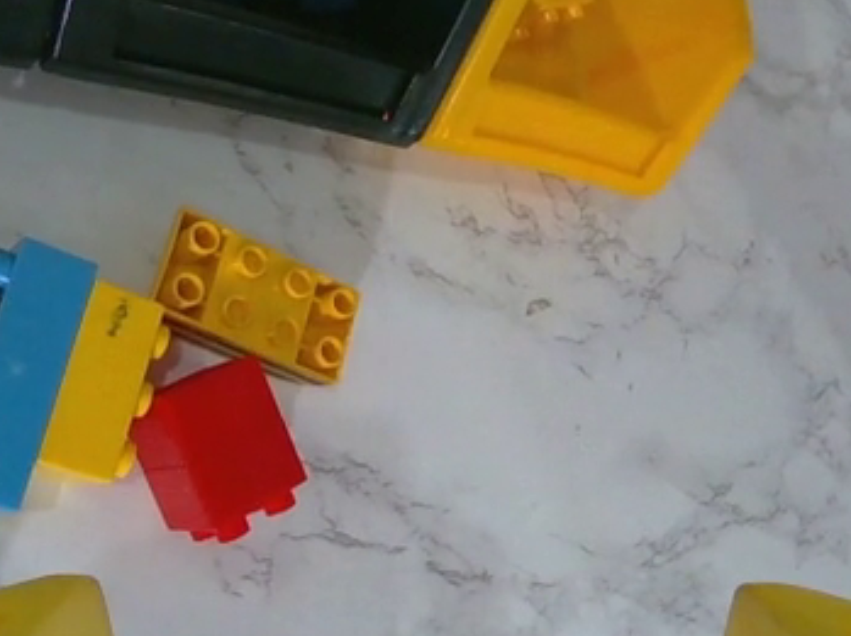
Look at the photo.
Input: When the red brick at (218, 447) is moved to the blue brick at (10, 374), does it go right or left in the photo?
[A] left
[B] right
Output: A
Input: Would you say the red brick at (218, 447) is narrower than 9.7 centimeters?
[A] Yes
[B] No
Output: A
